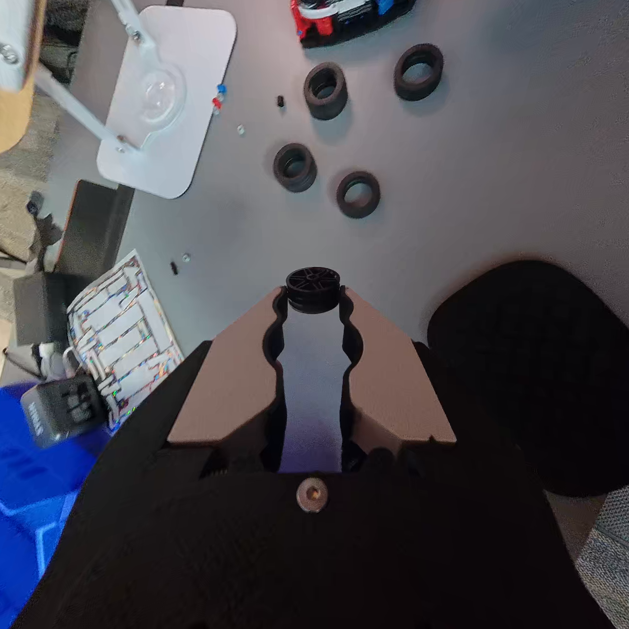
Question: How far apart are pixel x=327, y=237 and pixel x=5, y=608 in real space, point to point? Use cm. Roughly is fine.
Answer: 62 cm.

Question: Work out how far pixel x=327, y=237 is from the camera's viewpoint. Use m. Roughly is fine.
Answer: 0.28 m.

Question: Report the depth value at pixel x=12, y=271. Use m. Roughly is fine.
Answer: 1.51 m.

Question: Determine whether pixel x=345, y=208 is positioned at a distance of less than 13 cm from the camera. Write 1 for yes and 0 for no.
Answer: 0

